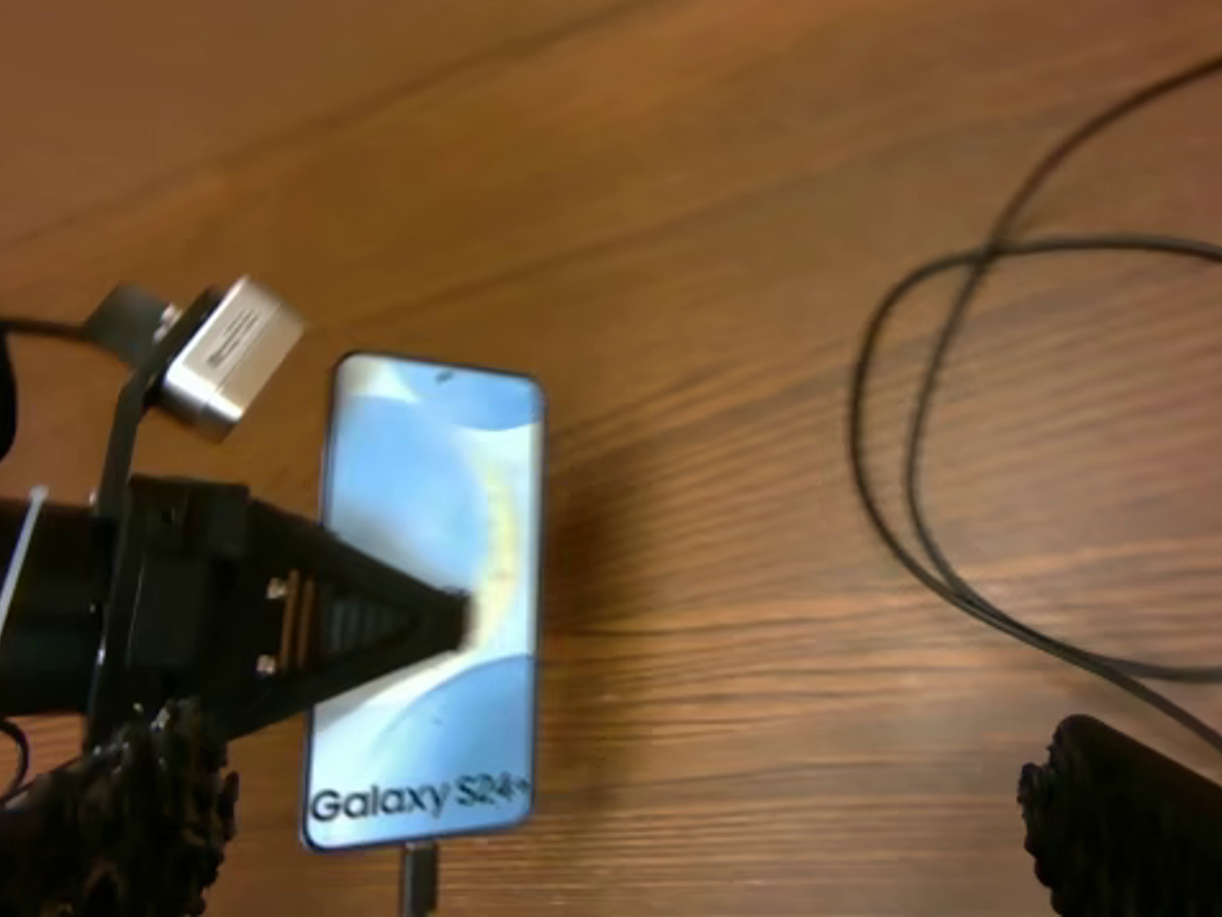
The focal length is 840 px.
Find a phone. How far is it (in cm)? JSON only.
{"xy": [422, 741], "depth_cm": 26.4}
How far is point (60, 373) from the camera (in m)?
0.606
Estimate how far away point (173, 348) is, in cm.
23.4
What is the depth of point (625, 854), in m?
0.371
